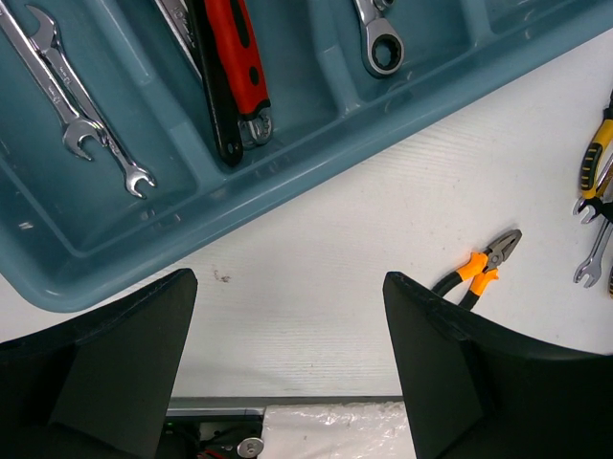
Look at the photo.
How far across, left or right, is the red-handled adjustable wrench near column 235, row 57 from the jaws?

Left by 1.7 in.

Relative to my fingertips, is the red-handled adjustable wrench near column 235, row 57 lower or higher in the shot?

Higher.

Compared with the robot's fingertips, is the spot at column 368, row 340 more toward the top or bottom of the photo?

Bottom.

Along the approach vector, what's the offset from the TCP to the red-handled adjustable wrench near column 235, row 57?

Approximately 7.1 in.

